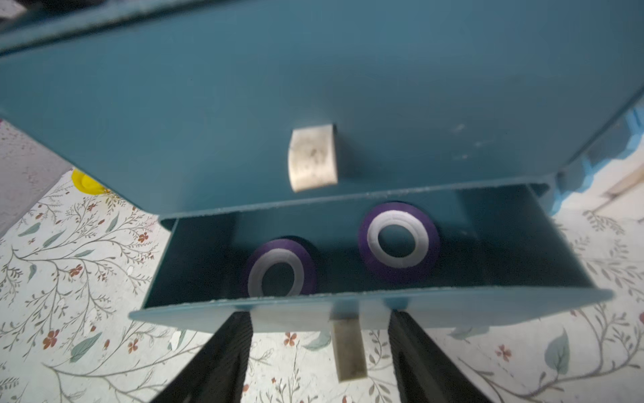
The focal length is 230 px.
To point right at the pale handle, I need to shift 13 millimeters to the right and 16 millimeters down.
